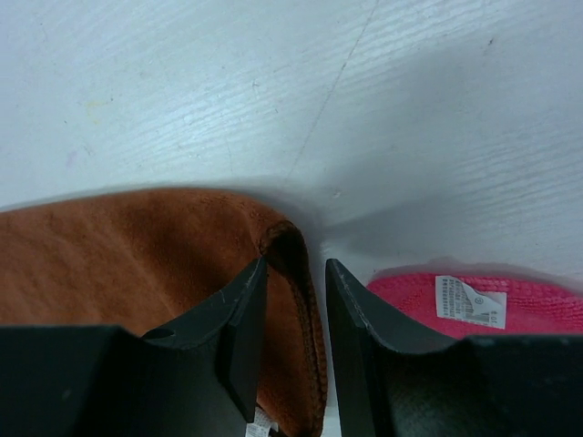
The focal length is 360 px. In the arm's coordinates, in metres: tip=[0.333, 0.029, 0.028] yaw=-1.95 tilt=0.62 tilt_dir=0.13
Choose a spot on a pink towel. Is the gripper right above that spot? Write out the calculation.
Pink towel: pixel (539, 309)
Going straight down, the gripper lands at: (306, 252)
Error right in the picture: about 0.092 m
Error up in the picture: about -0.007 m
Picture right, in the arm's axes = (cos(yaw), sin(yaw)) = (cos(-1.95), sin(-1.95)) = (-0.370, -0.929)
Picture up, in the arm's axes = (-sin(yaw), cos(yaw)) = (0.929, -0.370)
Move = error right * picture right + error up * picture up = 0.092 * (-0.370, -0.929) + (-0.007) * (0.929, -0.370) = (-0.041, -0.083) m
Target = tip + move = (0.333, 0.029) + (-0.041, -0.083) = (0.292, -0.054) m
Length of the move = sqrt((-0.041)^2 + (-0.083)^2) = 0.093 m
Lined up (within 0.02 m)? 0.093 >= 0.02, so no
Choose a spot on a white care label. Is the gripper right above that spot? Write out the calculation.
White care label: pixel (462, 304)
Going straight down, the gripper lands at: (306, 252)
Error right in the picture: about 0.066 m
Error up in the picture: about -0.010 m
Picture right, in the arm's axes = (cos(yaw), sin(yaw)) = (cos(-1.95), sin(-1.95)) = (-0.370, -0.929)
Picture up, in the arm's axes = (-sin(yaw), cos(yaw)) = (0.929, -0.370)
Move = error right * picture right + error up * picture up = 0.066 * (-0.370, -0.929) + (-0.010) * (0.929, -0.370) = (-0.034, -0.058) m
Target = tip + move = (0.333, 0.029) + (-0.034, -0.058) = (0.299, -0.029) m
Length of the move = sqrt((-0.034)^2 + (-0.058)^2) = 0.067 m
Lined up (within 0.02 m)? 0.067 >= 0.02, so no
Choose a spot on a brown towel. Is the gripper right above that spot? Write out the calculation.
Brown towel: pixel (130, 259)
Going straight down, the gripper lands at: (306, 252)
Error right in the picture: about -0.099 m
Error up in the picture: about -0.017 m
Picture right, in the arm's axes = (cos(yaw), sin(yaw)) = (cos(-1.95), sin(-1.95)) = (-0.370, -0.929)
Picture up, in the arm's axes = (-sin(yaw), cos(yaw)) = (0.929, -0.370)
Move = error right * picture right + error up * picture up = -0.099 * (-0.370, -0.929) + (-0.017) * (0.929, -0.370) = (0.021, 0.098) m
Target = tip + move = (0.333, 0.029) + (0.021, 0.098) = (0.354, 0.127) m
Length of the move = sqrt(0.021^2 + 0.098^2) = 0.100 m
Lined up (within 0.02 m)? 0.100 >= 0.02, so no
